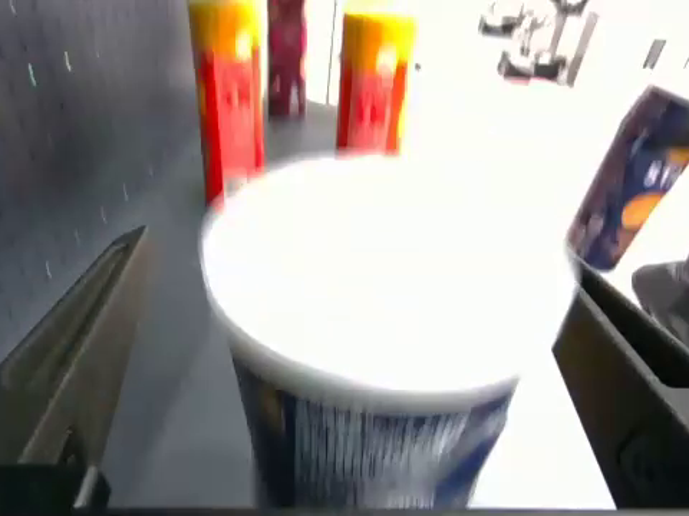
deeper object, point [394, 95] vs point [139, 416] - point [394, 95]
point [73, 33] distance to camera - 40.4 centimetres
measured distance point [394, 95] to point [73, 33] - 29.0 centimetres
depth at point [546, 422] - 34.0 centimetres
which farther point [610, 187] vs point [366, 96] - point [610, 187]
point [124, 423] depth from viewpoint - 28.9 centimetres
